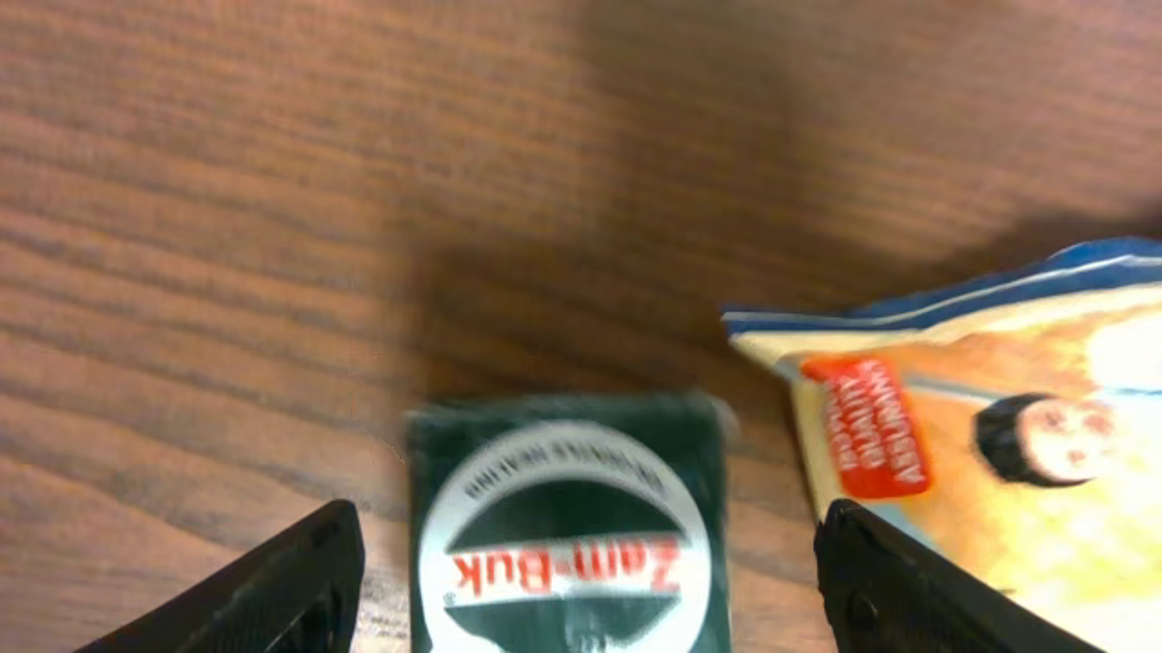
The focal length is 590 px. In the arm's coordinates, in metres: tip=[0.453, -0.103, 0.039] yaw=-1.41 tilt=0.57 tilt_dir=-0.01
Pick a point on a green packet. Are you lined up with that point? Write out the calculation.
Green packet: pixel (571, 501)
Spot straight below the gripper: (569, 512)
Gap right in the picture ~ 0.000 m
Gap up in the picture ~ 0.002 m
Picture right, in the arm's axes = (cos(yaw), sin(yaw)) = (cos(-1.41), sin(-1.41)) = (0.160, -0.987)
Picture up, in the arm's axes = (-sin(yaw), cos(yaw)) = (0.987, 0.160)
Move = gap right * picture right + gap up * picture up = 0.000 * (0.160, -0.987) + 0.002 * (0.987, 0.160) = (0.002, 0.000) m
Goal = tip + move = (0.453, -0.103) + (0.002, 0.000) = (0.455, -0.103) m
Length of the move = sqrt(0.002**2 + 0.000**2) = 0.002 m
Lined up (within 0.02 m)? 0.002 < 0.02, so yes
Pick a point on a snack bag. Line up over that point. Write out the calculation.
Snack bag: pixel (977, 387)
Spot straight below the gripper: (569, 512)
Gap right in the picture ~ 0.074 m
Gap up in the picture ~ 0.024 m
Picture right, in the arm's axes = (cos(yaw), sin(yaw)) = (cos(-1.41), sin(-1.41)) = (0.160, -0.987)
Picture up, in the arm's axes = (-sin(yaw), cos(yaw)) = (0.987, 0.160)
Move = gap right * picture right + gap up * picture up = 0.074 * (0.160, -0.987) + 0.024 * (0.987, 0.160) = (0.036, -0.069) m
Goal = tip + move = (0.453, -0.103) + (0.036, -0.069) = (0.489, -0.172) m
Length of the move = sqrt(0.036**2 + (-0.069)**2) = 0.078 m
Lined up before moving (within 0.02 m)? 0.078 >= 0.02, so no
